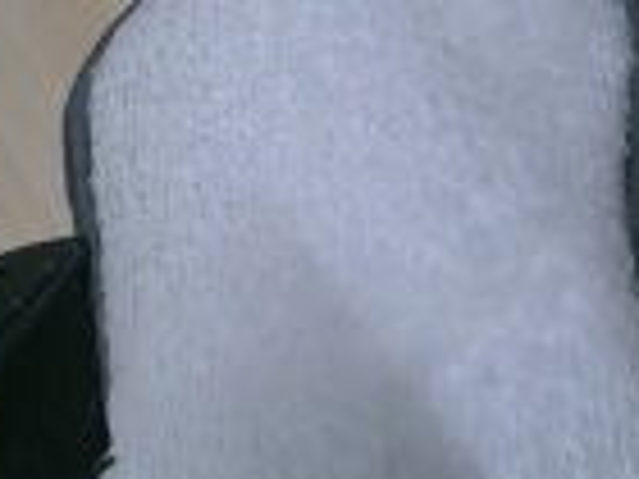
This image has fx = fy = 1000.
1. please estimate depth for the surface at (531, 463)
122 mm.
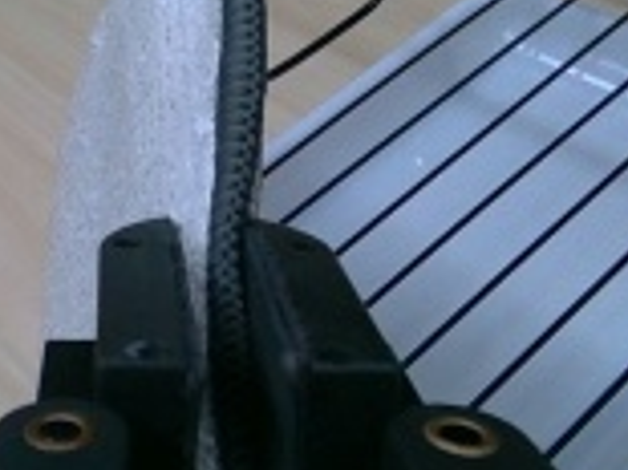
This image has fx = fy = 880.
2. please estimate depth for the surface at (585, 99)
314 mm.
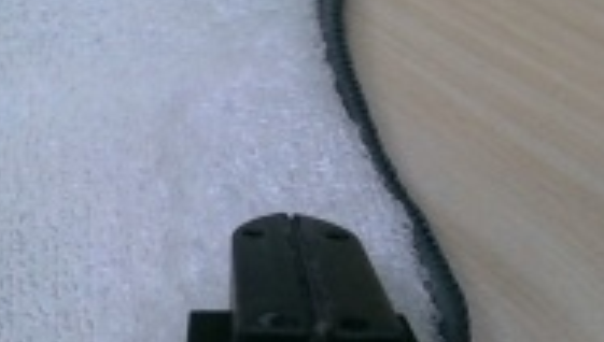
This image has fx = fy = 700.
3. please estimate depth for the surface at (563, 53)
159 mm.
